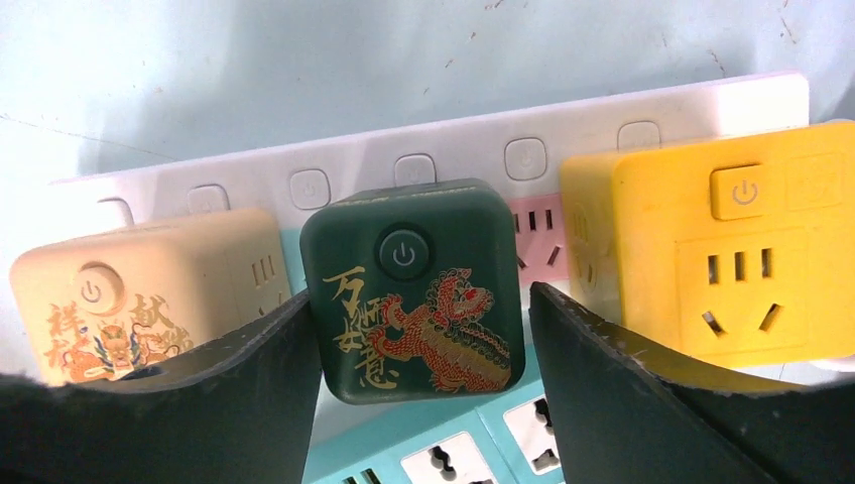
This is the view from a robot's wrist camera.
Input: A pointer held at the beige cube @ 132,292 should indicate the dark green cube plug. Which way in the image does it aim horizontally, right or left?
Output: Right
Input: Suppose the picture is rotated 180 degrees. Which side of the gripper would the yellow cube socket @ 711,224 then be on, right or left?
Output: Left
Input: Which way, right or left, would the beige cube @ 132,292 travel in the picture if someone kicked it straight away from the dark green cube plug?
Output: Left
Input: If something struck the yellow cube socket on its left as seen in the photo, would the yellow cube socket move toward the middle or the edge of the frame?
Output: The edge
